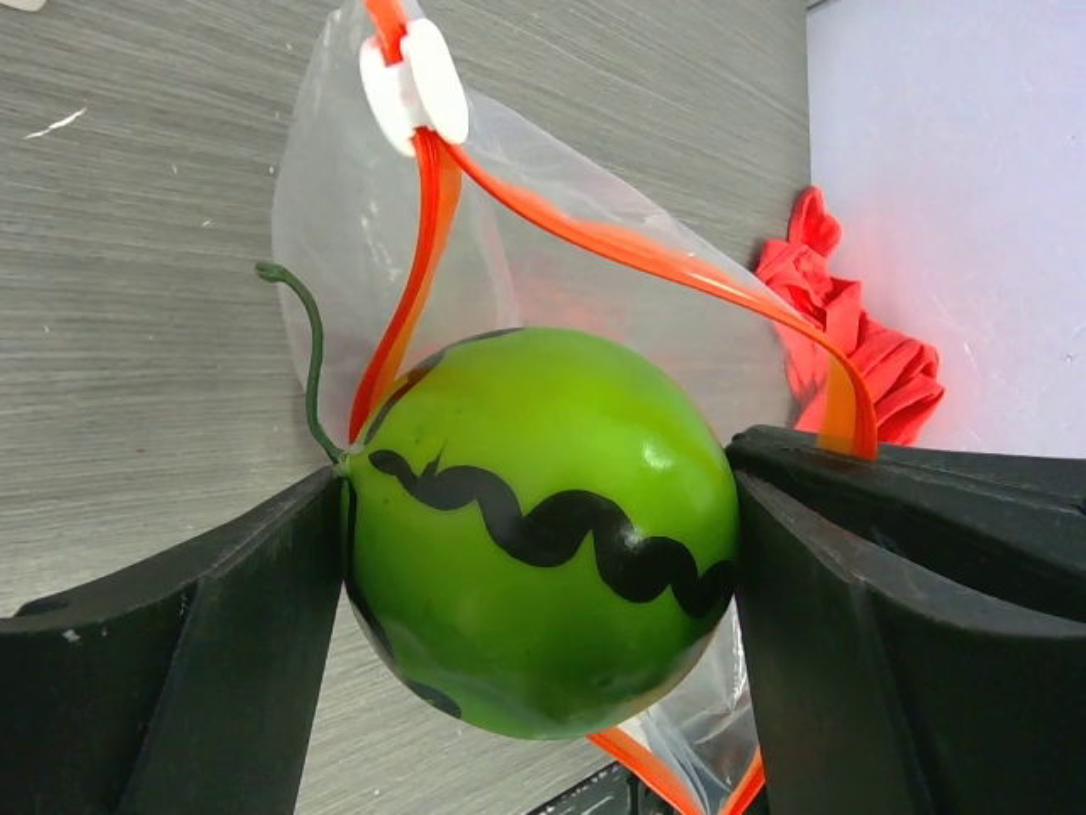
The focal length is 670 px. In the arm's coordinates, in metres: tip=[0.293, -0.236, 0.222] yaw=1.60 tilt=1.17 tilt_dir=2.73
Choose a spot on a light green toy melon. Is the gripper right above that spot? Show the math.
Light green toy melon: at (543, 552)
Spot straight below the gripper: (211, 478)
Gap right in the picture ~ -0.029 m, ignoring height (the point only appears right of the landing spot because of the viewpoint)
Gap up in the picture ~ -0.009 m
Picture right, in the arm's axes = (cos(yaw), sin(yaw)) = (cos(1.60), sin(1.60)) = (-0.029, 1.000)
Picture up, in the arm's axes = (-sin(yaw), cos(yaw)) = (-1.000, -0.029)
Move = gap right * picture right + gap up * picture up = -0.029 * (-0.029, 1.000) + (-0.009) * (-1.000, -0.029) = (0.010, -0.029) m
Target = tip + move = (0.293, -0.236) + (0.010, -0.029) = (0.303, -0.265) m
Length of the move = sqrt(0.010**2 + (-0.029)**2) = 0.031 m
Lined up (within 0.02 m)? 0.031 >= 0.02, so no
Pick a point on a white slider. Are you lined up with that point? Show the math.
White slider: at (413, 85)
Spot straight below the gripper: (211, 478)
Gap right in the picture ~ -0.045 m, ignoring height (the point only appears right of the landing spot because of the viewpoint)
Gap up in the picture ~ 0.069 m
Picture right, in the arm's axes = (cos(yaw), sin(yaw)) = (cos(1.60), sin(1.60)) = (-0.029, 1.000)
Picture up, in the arm's axes = (-sin(yaw), cos(yaw)) = (-1.000, -0.029)
Move = gap right * picture right + gap up * picture up = -0.045 * (-0.029, 1.000) + 0.069 * (-1.000, -0.029) = (-0.068, -0.047) m
Target = tip + move = (0.293, -0.236) + (-0.068, -0.047) = (0.225, -0.283) m
Length of the move = sqrt((-0.068)**2 + (-0.047)**2) = 0.083 m
Lined up (within 0.02 m)? 0.083 >= 0.02, so no
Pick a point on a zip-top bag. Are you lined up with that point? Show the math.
Zip-top bag: at (560, 272)
Spot straight below the gripper: (211, 478)
Gap right in the picture ~ 0.212 m
Gap up in the picture ~ 0.139 m
Picture right, in the arm's axes = (cos(yaw), sin(yaw)) = (cos(1.60), sin(1.60)) = (-0.029, 1.000)
Picture up, in the arm's axes = (-sin(yaw), cos(yaw)) = (-1.000, -0.029)
Move = gap right * picture right + gap up * picture up = 0.212 * (-0.029, 1.000) + 0.139 * (-1.000, -0.029) = (-0.145, 0.208) m
Target = tip + move = (0.293, -0.236) + (-0.145, 0.208) = (0.148, -0.028) m
Length of the move = sqrt((-0.145)**2 + 0.208**2) = 0.254 m
Lined up (within 0.02 m)? 0.254 >= 0.02, so no
